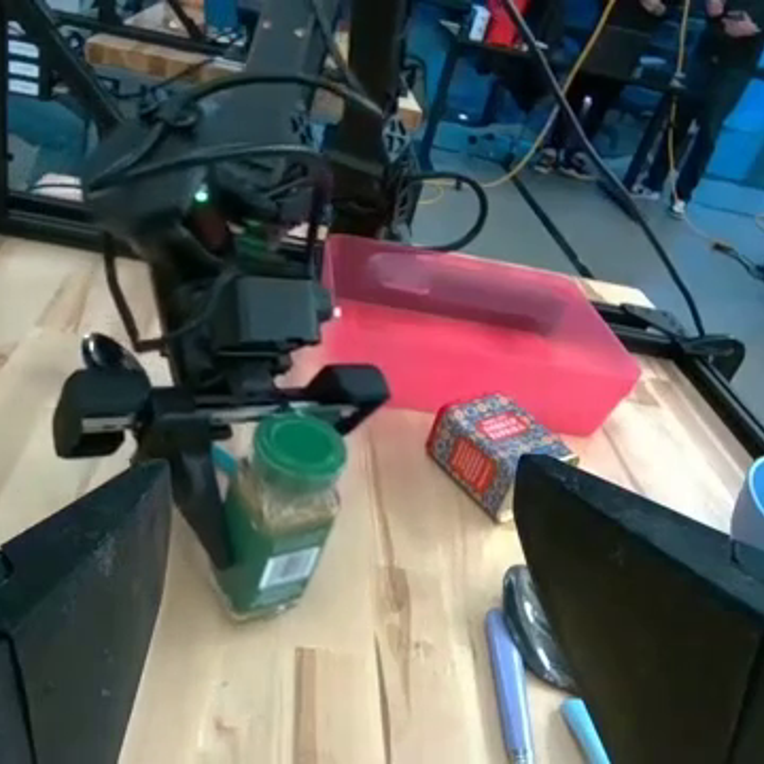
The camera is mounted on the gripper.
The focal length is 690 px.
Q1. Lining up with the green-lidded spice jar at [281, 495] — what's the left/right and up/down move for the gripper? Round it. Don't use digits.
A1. Left: two centimetres and down: eleven centimetres

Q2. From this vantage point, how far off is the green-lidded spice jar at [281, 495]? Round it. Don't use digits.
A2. Thirty-two centimetres

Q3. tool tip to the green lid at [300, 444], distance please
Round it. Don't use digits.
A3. Twenty-two centimetres

